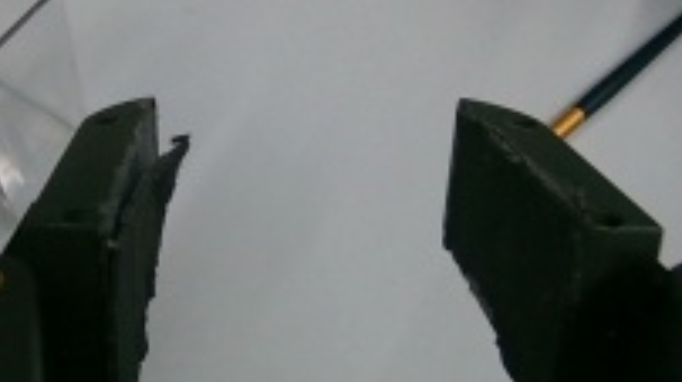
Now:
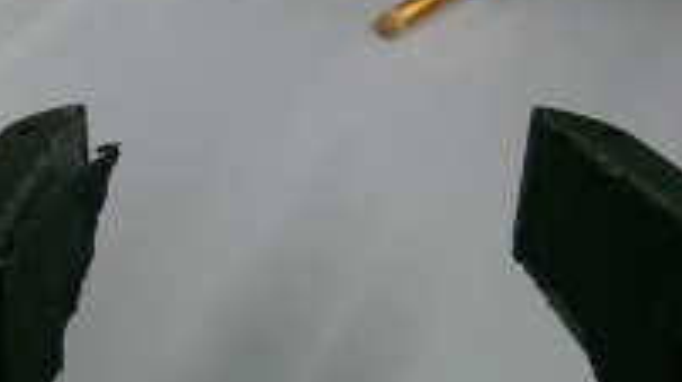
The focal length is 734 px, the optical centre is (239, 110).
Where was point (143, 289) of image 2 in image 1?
out of view
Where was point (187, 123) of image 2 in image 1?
[338, 303]
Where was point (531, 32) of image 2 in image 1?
[647, 170]
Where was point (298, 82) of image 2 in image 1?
[435, 248]
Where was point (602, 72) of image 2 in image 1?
out of view
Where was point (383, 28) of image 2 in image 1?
hidden
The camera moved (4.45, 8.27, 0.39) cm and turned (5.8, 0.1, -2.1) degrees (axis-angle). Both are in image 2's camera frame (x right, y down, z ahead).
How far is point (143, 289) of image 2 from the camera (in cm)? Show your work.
In image 1: out of view, so can't triangulate
Depth ≈ 19.0 cm
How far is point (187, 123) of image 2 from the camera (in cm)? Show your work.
In image 1: (338, 303)
Lens distortion: small
Without the rotation = (338, 303) rotated by (-5.8, -0.1, 2.1) degrees = (331, 388)
Shift in y = 388 − 123 = 265 px
Pixels from centre = 388 − 110 = 278 px
Depth = (focal length × move down − pixels from centre × move ahead) / shift = (734 × 8.27 − 278 × 0.39) / 265 = (6070.18 − 108.42) / 265 = 5961.76 / 265 = 22.5 cm
